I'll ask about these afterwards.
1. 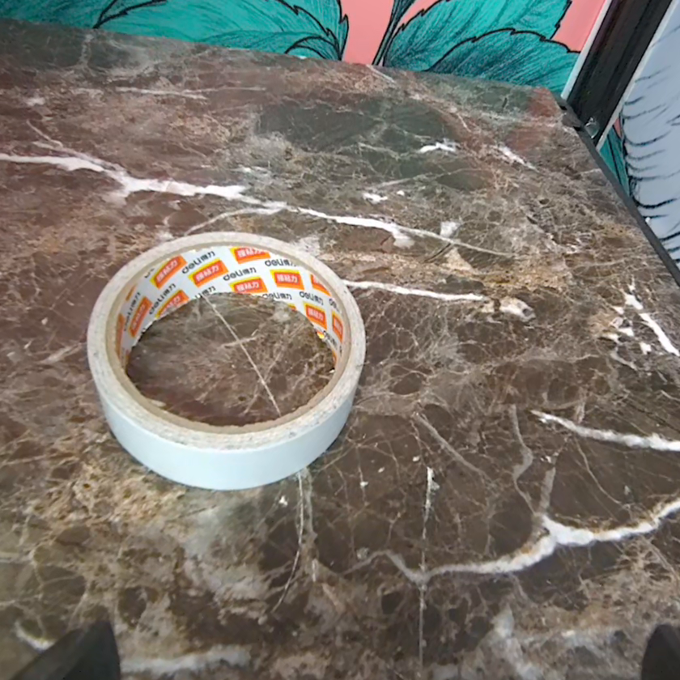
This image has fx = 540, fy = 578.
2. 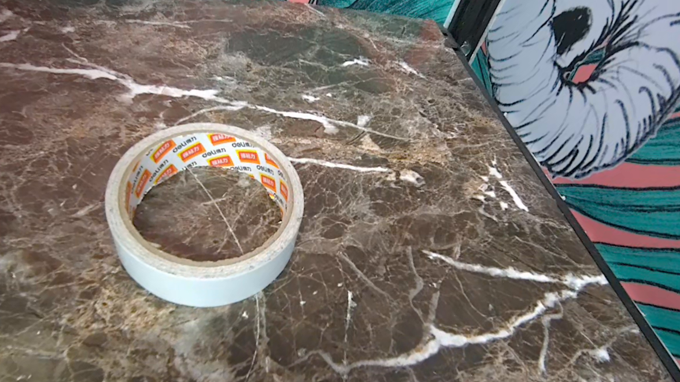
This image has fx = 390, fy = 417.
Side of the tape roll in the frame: left.
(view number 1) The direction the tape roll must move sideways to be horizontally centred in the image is right.
